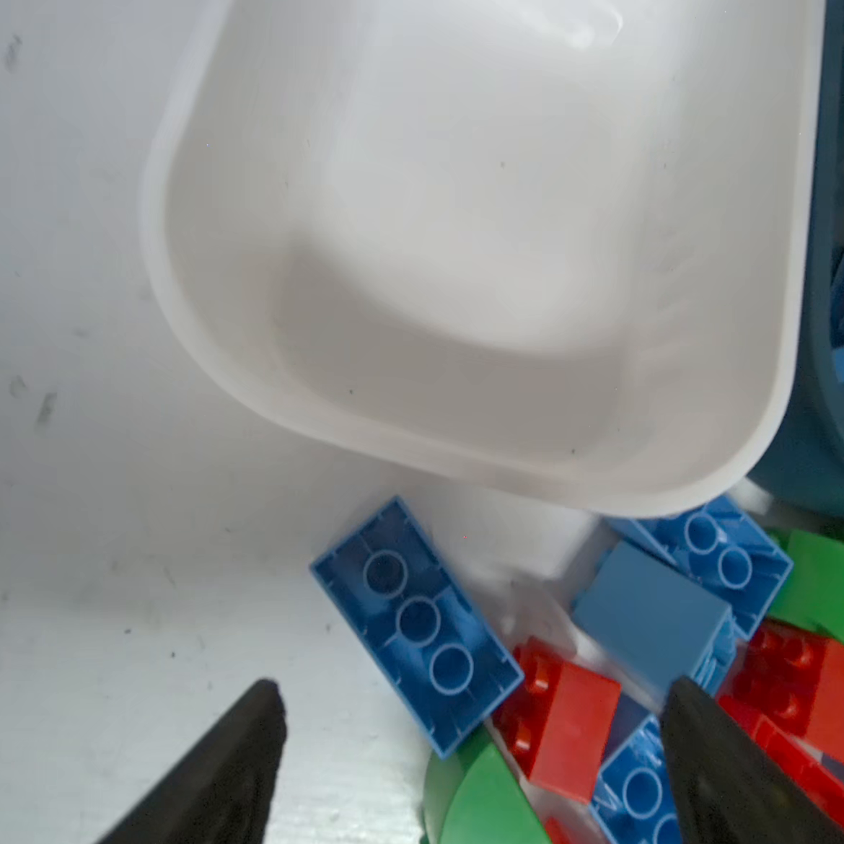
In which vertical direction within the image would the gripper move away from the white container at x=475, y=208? down
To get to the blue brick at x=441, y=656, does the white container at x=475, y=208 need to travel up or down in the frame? down
